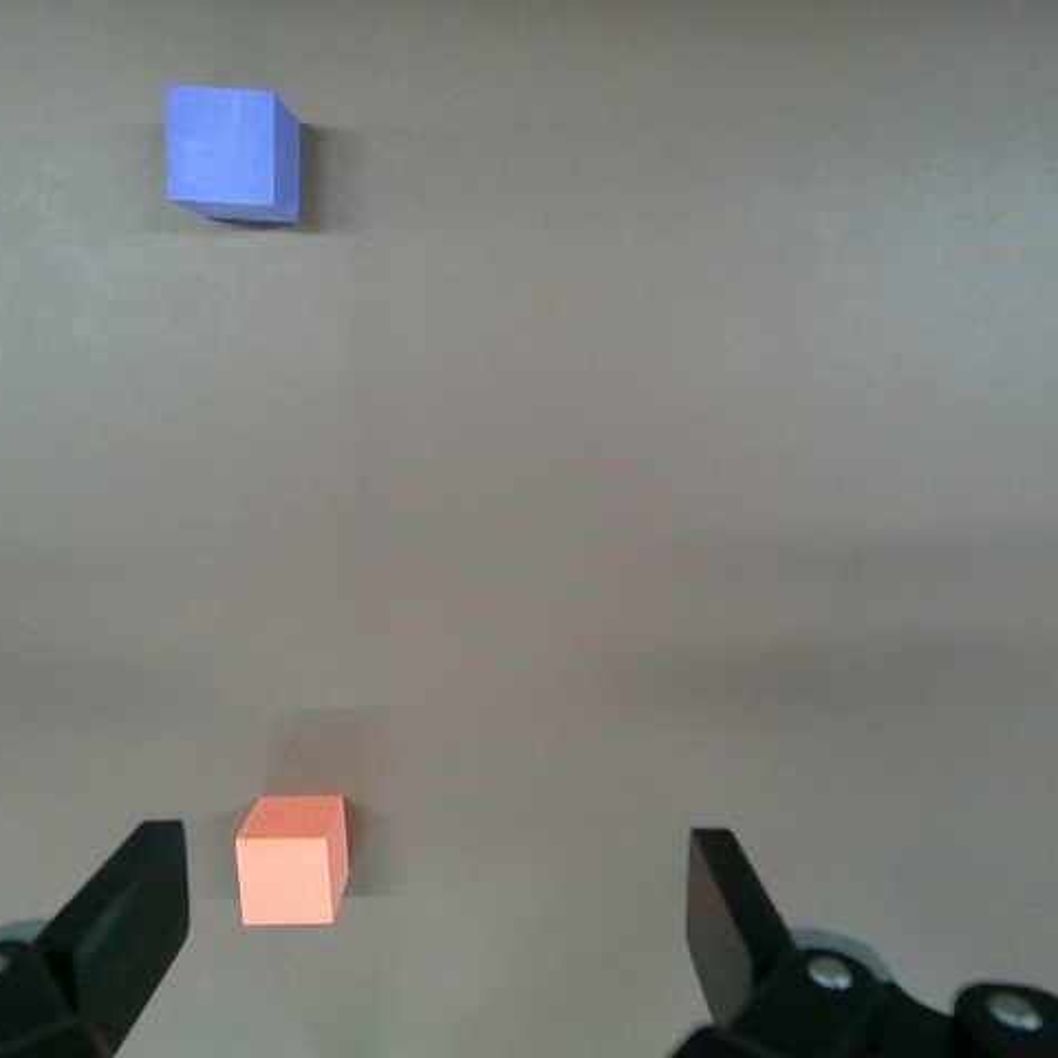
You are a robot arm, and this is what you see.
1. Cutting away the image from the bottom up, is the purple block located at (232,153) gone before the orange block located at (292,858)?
no
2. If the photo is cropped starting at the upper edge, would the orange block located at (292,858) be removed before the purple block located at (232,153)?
no
